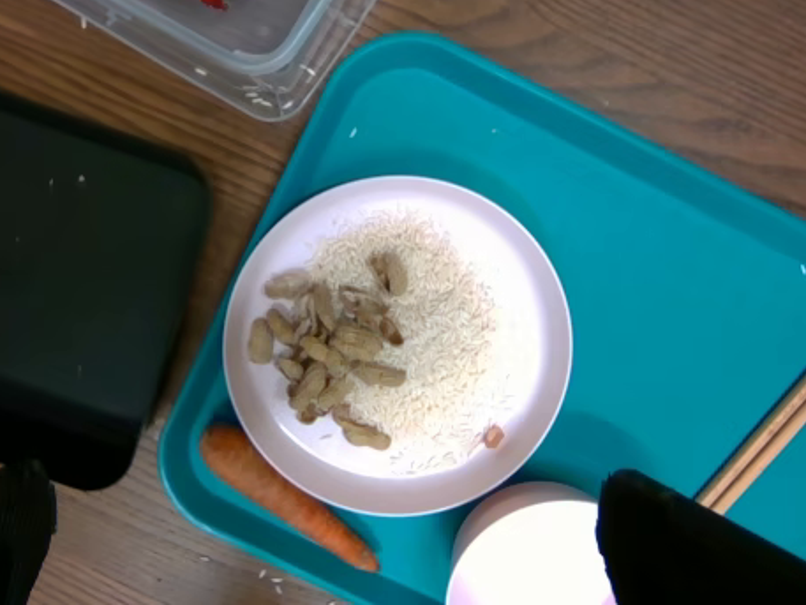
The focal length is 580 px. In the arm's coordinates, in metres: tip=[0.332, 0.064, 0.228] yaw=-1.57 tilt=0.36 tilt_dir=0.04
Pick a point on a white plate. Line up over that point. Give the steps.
White plate: at (339, 471)
Spot straight below the gripper: (332, 315)
Offset right in the picture: about 0.005 m
Offset up in the picture: about -0.094 m
Picture right, in the arm's axes = (cos(yaw), sin(yaw)) = (cos(-1.57), sin(-1.57)) = (0.001, -1.000)
Picture up, in the arm's axes = (-sin(yaw), cos(yaw)) = (1.000, 0.001)
Move = offset right * picture right + offset up * picture up = 0.005 * (0.001, -1.000) + (-0.094) * (1.000, 0.001) = (-0.094, -0.005) m
Goal = tip + move = (0.332, 0.064) + (-0.094, -0.005) = (0.238, 0.059) m
Length of the move = sqrt((-0.094)^2 + (-0.005)^2) = 0.094 m
Already lined up (within 0.02 m)? 0.094 >= 0.02, so no
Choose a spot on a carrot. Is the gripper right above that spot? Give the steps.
Carrot: at (233, 461)
Spot straight below the gripper: (332, 315)
Offset right in the picture: about -0.053 m
Offset up in the picture: about -0.081 m
Picture right, in the arm's axes = (cos(yaw), sin(yaw)) = (cos(-1.57), sin(-1.57)) = (0.001, -1.000)
Picture up, in the arm's axes = (-sin(yaw), cos(yaw)) = (1.000, 0.001)
Move = offset right * picture right + offset up * picture up = -0.053 * (0.001, -1.000) + (-0.081) * (1.000, 0.001) = (-0.081, 0.053) m
Goal = tip + move = (0.332, 0.064) + (-0.081, 0.053) = (0.251, 0.117) m
Length of the move = sqrt((-0.081)^2 + 0.053^2) = 0.097 m
Lined up (within 0.02 m)? 0.097 >= 0.02, so no
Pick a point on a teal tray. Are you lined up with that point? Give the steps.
Teal tray: at (716, 288)
Spot straight below the gripper: (332, 315)
Offset right in the picture: about 0.214 m
Offset up in the picture: about 0.014 m
Picture right, in the arm's axes = (cos(yaw), sin(yaw)) = (cos(-1.57), sin(-1.57)) = (0.001, -1.000)
Picture up, in the arm's axes = (-sin(yaw), cos(yaw)) = (1.000, 0.001)
Move = offset right * picture right + offset up * picture up = 0.214 * (0.001, -1.000) + 0.014 * (1.000, 0.001) = (0.014, -0.214) m
Goal = tip + move = (0.332, 0.064) + (0.014, -0.214) = (0.346, -0.150) m
Length of the move = sqrt(0.014^2 + (-0.214)^2) = 0.214 m
Lined up (within 0.02 m)? 0.214 >= 0.02, so no
